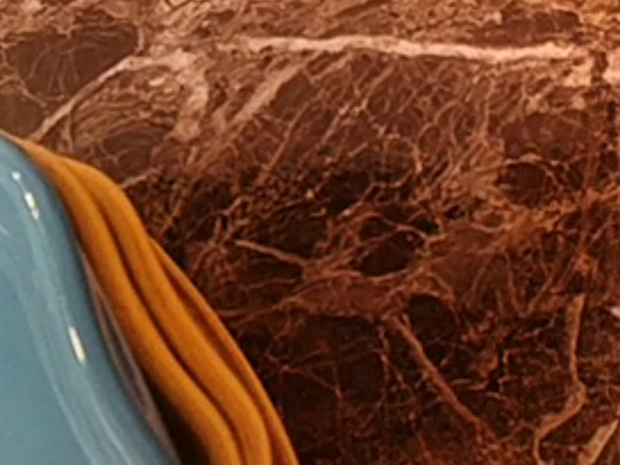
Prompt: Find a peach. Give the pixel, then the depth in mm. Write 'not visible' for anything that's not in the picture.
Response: not visible

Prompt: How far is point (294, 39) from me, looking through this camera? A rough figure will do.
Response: 189 millimeters.

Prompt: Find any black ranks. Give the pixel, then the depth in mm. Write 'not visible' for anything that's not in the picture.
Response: not visible

